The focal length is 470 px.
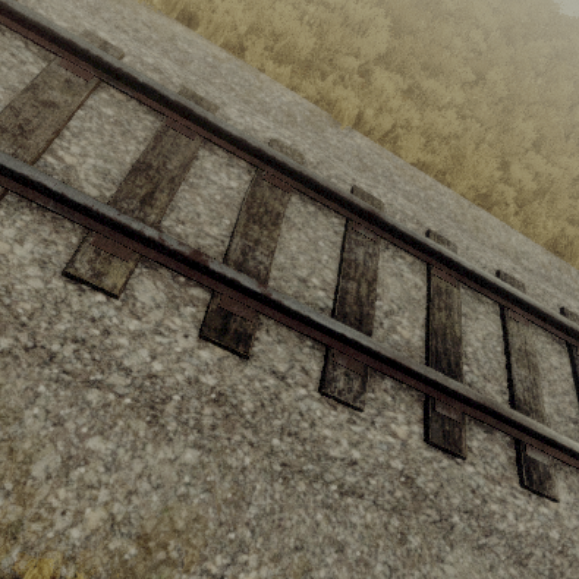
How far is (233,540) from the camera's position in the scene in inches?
110

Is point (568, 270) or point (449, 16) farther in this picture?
point (449, 16)

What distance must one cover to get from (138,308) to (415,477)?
241cm

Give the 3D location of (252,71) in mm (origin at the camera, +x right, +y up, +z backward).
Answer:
(-466, 2610, -5758)

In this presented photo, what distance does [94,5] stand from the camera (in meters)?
4.88

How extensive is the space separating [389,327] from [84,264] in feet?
8.59

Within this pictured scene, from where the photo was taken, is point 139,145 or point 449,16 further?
point 449,16

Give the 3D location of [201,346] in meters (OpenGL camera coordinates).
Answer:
(-0.62, -0.40, -3.22)

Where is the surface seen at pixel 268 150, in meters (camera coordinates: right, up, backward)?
(-0.21, 1.27, -4.38)

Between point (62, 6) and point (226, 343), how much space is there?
12.1 ft

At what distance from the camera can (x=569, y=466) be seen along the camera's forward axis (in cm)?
449

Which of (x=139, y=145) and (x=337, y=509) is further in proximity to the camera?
(x=139, y=145)

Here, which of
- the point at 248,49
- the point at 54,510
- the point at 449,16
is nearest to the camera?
the point at 54,510

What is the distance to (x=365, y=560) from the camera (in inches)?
124

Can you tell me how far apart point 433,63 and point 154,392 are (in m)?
8.03

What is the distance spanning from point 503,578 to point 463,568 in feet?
1.29

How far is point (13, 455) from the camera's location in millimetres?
2432

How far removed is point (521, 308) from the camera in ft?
17.5

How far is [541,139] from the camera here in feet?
33.6

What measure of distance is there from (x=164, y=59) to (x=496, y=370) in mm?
4558

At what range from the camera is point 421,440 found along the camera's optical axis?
376 cm

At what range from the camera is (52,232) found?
3096mm

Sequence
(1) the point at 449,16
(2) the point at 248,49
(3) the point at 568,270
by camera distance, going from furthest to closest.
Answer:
1. (1) the point at 449,16
2. (3) the point at 568,270
3. (2) the point at 248,49
